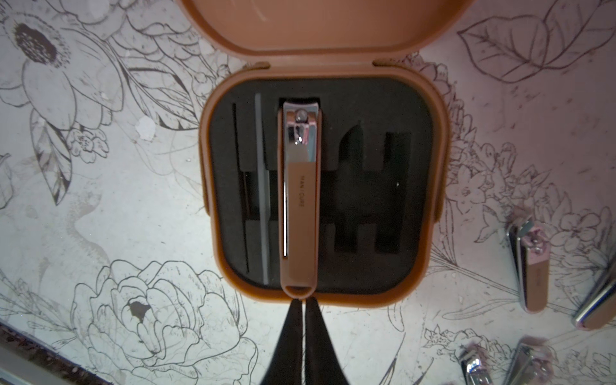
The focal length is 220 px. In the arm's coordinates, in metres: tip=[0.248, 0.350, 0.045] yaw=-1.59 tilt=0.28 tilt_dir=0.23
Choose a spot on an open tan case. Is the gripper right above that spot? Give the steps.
Open tan case: at (440, 199)
Spot straight below the gripper: (306, 294)
Offset right in the picture: about 0.062 m
Offset up in the picture: about 0.044 m
Picture right, in the arm's axes = (cos(yaw), sin(yaw)) = (cos(-1.59), sin(-1.59)) = (-0.019, -1.000)
Picture up, in the arm's axes = (-sin(yaw), cos(yaw)) = (1.000, -0.019)
Move = offset right * picture right + offset up * picture up = 0.062 * (-0.019, -1.000) + 0.044 * (1.000, -0.019) = (0.043, -0.063) m
Goal = tip + move = (0.248, 0.350) + (0.043, -0.063) = (0.291, 0.287) m
Distance to move = sqrt(0.043^2 + (-0.063)^2) = 0.076 m
Lined up (within 0.02 m)? 0.076 >= 0.02, so no
